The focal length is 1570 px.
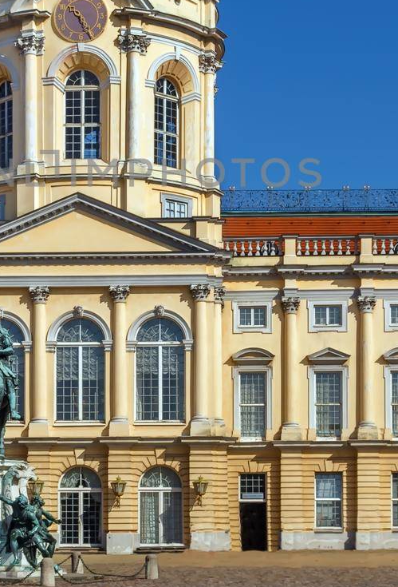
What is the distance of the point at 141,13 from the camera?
214 feet

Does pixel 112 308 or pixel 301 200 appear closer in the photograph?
pixel 112 308

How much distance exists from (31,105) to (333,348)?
1606cm

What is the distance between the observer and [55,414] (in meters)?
61.9

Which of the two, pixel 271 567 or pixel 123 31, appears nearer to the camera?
pixel 271 567

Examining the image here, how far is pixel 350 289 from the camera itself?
214 ft

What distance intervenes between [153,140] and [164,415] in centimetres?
1216

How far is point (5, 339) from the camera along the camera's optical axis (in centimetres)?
4687

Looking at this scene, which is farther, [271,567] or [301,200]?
[301,200]

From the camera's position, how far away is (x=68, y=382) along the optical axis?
62031mm

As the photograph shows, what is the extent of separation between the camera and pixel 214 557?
192 ft

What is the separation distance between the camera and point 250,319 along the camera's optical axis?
65.2 m

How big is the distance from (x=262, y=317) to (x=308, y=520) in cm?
832

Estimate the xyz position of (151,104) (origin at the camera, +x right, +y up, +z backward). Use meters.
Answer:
(-1.99, 8.01, -66.42)

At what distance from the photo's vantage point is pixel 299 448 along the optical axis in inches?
2531

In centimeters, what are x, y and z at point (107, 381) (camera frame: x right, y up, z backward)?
(-359, -341, -6184)

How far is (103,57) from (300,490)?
64.1 feet

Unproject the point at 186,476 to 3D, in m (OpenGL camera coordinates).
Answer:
(-0.50, -7.01, -61.43)

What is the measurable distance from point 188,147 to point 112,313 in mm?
9813

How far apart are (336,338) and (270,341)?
272 centimetres

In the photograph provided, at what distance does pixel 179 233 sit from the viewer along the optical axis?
61372mm
